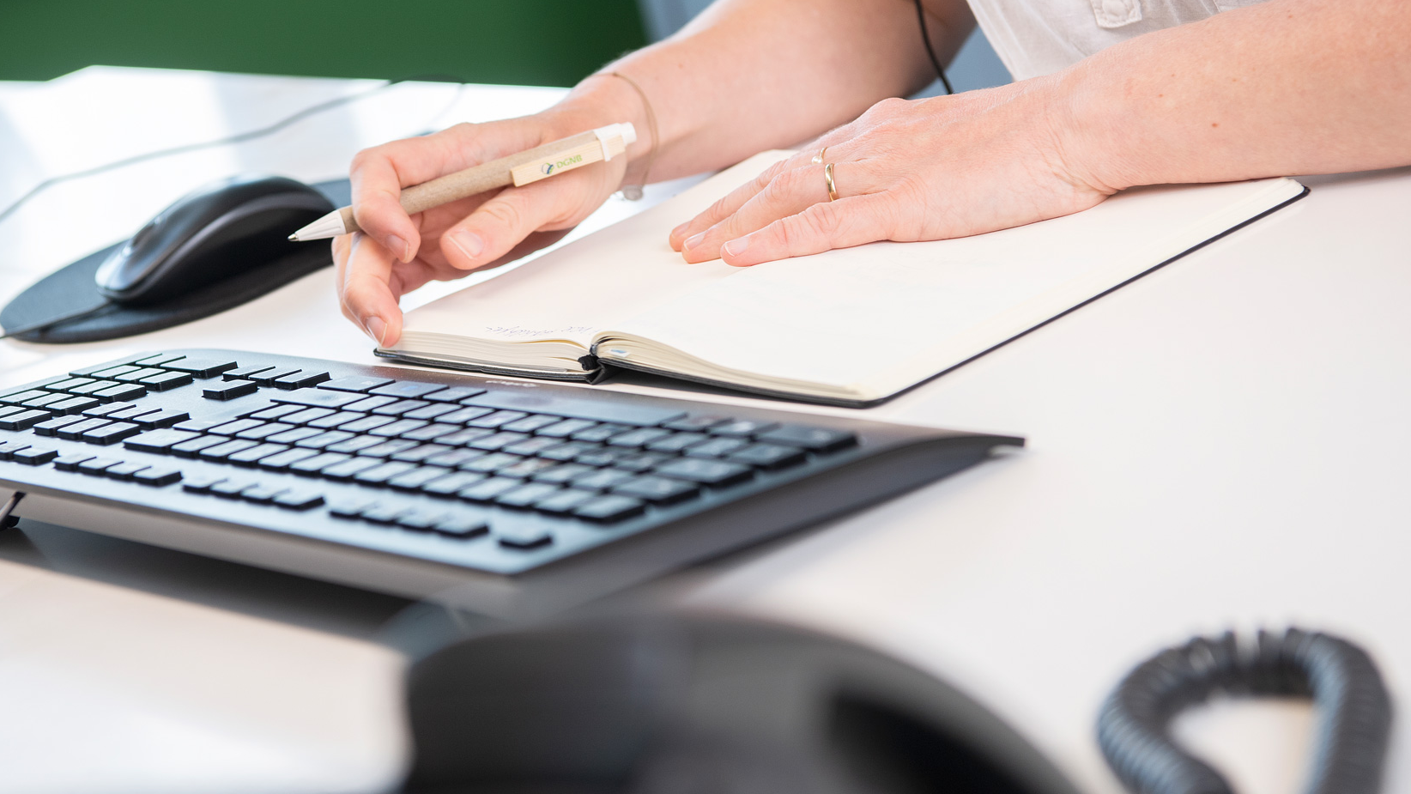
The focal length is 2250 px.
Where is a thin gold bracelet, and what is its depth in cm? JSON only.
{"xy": [653, 137], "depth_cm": 93.2}
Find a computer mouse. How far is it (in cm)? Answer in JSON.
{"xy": [210, 238], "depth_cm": 93.8}
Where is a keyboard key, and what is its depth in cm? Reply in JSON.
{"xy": [810, 439], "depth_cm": 61.1}
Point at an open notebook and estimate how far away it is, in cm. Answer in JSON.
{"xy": [812, 299], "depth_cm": 73.4}
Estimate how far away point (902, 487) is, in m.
0.616
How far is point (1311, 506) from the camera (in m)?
0.578
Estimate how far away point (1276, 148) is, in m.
0.726
